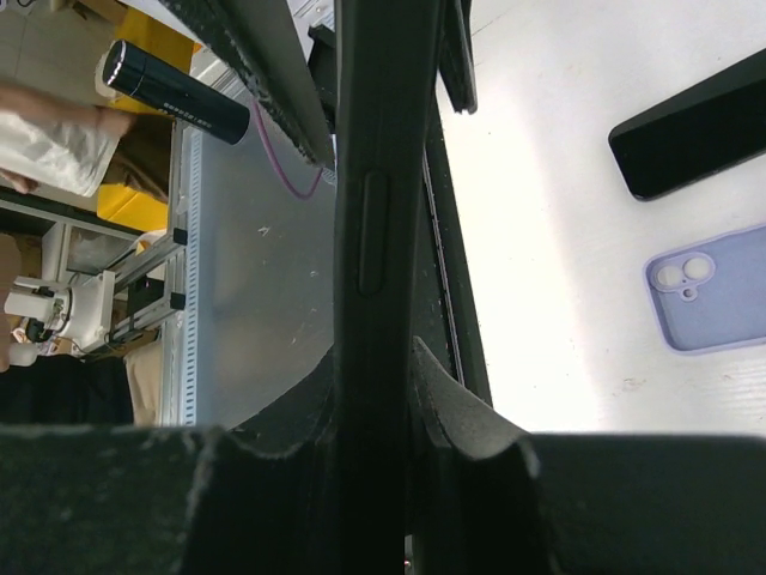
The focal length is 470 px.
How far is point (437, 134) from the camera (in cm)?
50.9
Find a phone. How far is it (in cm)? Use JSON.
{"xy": [709, 128], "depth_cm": 33.6}
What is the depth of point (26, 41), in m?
2.098
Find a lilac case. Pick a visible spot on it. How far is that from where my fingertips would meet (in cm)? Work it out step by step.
Where the fingertips would meet: pixel (380, 346), depth ≈ 14.9 cm
Lilac case: pixel (709, 284), depth ≈ 32.1 cm
Forward = object depth - fingertip depth = 32.1 - 14.9 = 17.2 cm
Right of the fingertips ≈ 22.7 cm
Down from the fingertips ≈ -2.2 cm
Total distance = sqrt(forward^2 + right^2 + down^2) = sqrt(17.2^2 + 22.7^2 + (-2.2)^2) = 28.6 cm
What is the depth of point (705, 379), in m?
0.314
